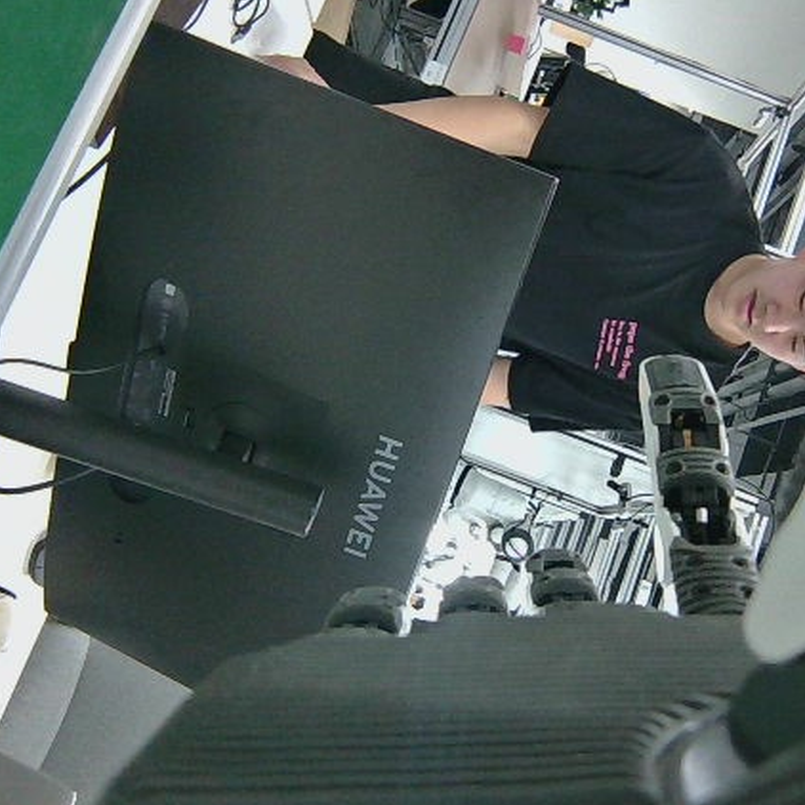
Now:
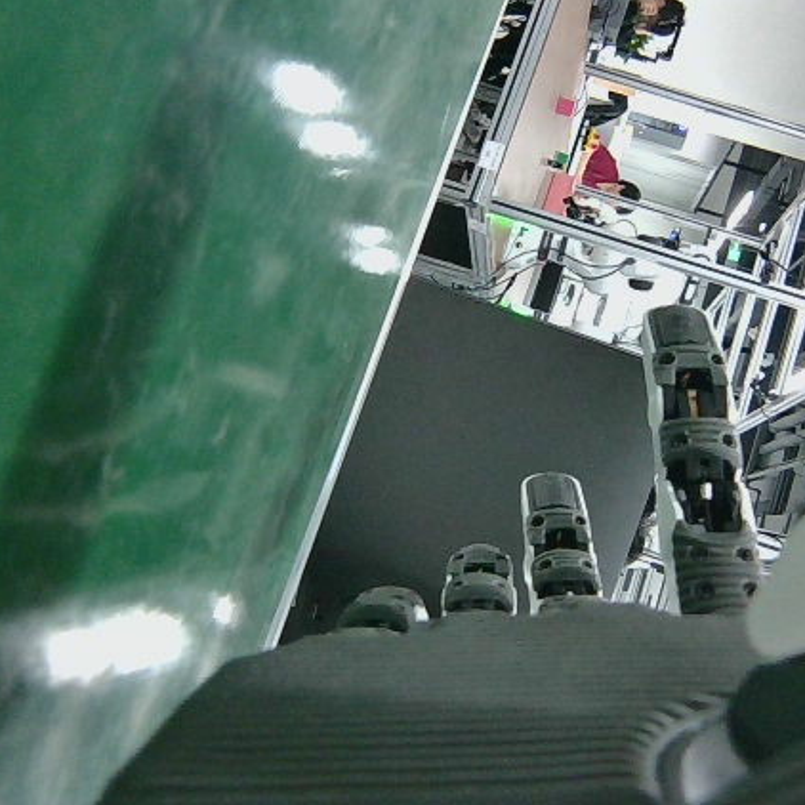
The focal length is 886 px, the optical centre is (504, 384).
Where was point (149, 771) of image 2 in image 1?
on the gripper
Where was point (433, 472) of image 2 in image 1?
[304, 272]
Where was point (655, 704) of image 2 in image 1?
on the gripper
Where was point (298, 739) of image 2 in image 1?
on the gripper
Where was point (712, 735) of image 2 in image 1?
on the gripper
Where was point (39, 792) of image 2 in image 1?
out of view
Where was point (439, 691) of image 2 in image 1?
on the gripper
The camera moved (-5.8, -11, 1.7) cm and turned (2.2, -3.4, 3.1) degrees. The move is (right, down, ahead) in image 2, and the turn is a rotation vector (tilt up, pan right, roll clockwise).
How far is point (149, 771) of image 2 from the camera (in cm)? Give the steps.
Match in image 1: it moves with the camera, so can't triangulate
Depth ≈ 7.5 cm
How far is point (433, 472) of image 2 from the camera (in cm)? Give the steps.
Match in image 1: (304, 272)
Lens distortion: small
With the camera's turn undone = (304, 272) rotated by (-2.2, 3.4, -3.1) degrees = (354, 317)
Parallax in y = 317 - 472 = -155 px
Pixels from centre = 317 - 384 = -67 px
Depth = (focal length × move down - pixels from centre × move ahead) / parallax = (886 × (-11) - (-67) × 1.7) / (-155) = (-9746 - (-113.9)) / (-155) = -9632.1 / (-155) = 62.1 cm
